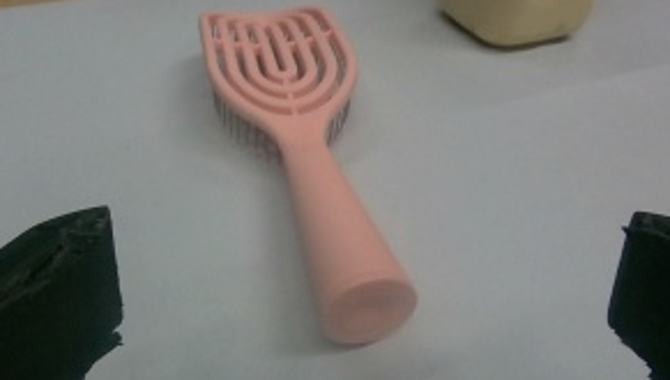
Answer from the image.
How far from the camera would you say the spot at (277, 252) is?
20.0 centimeters.
Please report the distance between the lens and the spot at (592, 58).
33.1 centimeters.
Tell me how far into the scene the spot at (417, 81) sits, measured from the camera.
30.1 centimeters.
Find the distance between the spot at (321, 261) and the camera.
15.9 centimeters.
Camera-wise, the spot at (489, 26) or the spot at (397, 309), which is closer?
The spot at (397, 309).
